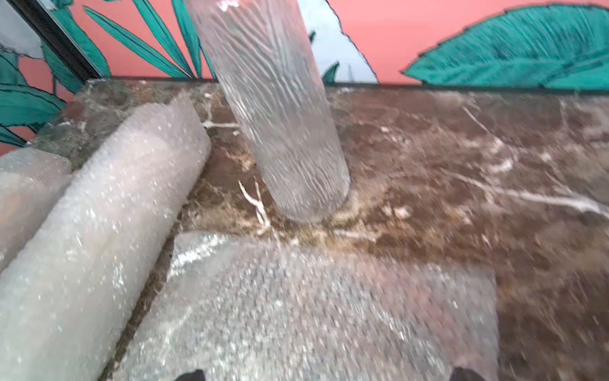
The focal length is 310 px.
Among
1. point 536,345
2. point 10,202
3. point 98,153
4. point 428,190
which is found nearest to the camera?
point 536,345

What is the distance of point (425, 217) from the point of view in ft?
0.928

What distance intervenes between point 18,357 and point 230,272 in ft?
0.512

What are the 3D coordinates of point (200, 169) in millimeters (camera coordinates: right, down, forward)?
(-126, -22, 388)

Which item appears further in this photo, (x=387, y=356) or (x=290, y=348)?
(x=290, y=348)

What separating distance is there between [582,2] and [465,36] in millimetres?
104

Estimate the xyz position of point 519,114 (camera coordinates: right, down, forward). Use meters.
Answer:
(0.234, -0.076, 0.325)

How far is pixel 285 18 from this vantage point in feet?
0.641

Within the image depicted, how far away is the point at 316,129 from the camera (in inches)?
9.93

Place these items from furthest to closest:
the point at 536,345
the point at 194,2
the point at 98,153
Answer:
the point at 98,153
the point at 536,345
the point at 194,2

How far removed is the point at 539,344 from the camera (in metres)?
0.201

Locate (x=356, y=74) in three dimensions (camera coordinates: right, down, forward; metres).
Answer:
(0.076, -0.154, 0.450)

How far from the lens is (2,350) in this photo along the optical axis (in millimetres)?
218

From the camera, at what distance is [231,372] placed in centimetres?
24.6

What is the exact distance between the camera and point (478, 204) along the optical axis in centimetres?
27.6

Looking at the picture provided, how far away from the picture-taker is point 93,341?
0.831 ft

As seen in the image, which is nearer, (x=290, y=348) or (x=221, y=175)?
(x=290, y=348)

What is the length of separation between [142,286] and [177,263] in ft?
0.122

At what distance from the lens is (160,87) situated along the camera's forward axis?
0.570 m

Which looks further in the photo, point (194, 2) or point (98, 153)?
point (98, 153)

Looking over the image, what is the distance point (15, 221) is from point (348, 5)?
46.4 cm

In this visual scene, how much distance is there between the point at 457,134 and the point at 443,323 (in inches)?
7.69

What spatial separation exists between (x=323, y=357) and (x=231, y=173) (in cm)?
23.4
